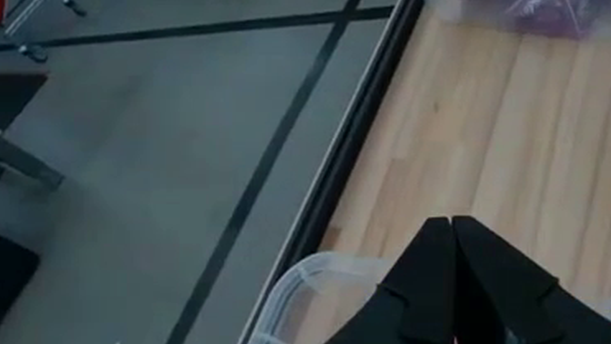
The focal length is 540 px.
Question: Which one is more in the foreground, the spot at x=466, y=247 or the spot at x=81, y=117?
Answer: Looks like the spot at x=466, y=247.

Question: Which one is more in the foreground, the spot at x=165, y=333 or the spot at x=531, y=51?
Answer: Looks like the spot at x=531, y=51.

Question: Which one is more in the foreground, the spot at x=203, y=306 or the spot at x=55, y=25?
Answer: Looks like the spot at x=203, y=306.

Question: Work out how far the spot at x=303, y=18 is from the camera's viewpoint.
Answer: 2.34 m from the camera.

